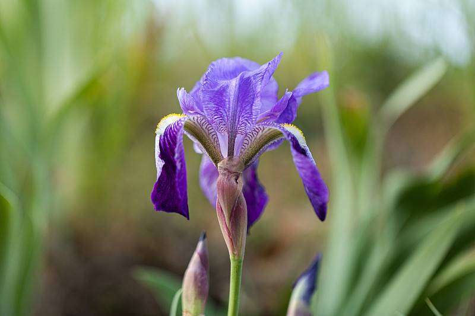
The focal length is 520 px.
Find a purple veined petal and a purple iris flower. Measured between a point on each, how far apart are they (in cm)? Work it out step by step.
Purple veined petal: at (176, 159), depth ≈ 22.5 cm
Purple iris flower: at (234, 132), depth ≈ 24.2 cm
Offset across the image ≈ 2.8 cm
Depth offset = 24.2 - 22.5 = 1.7 cm
Straight-line distance = √(offset across the image² + depth offset²) = √(2.8² + 1.7²) = 3.3 cm
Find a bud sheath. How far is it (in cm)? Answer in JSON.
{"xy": [231, 205], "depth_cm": 23.3}
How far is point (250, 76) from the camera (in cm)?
23.8
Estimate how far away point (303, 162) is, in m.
0.22
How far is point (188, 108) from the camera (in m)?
0.25
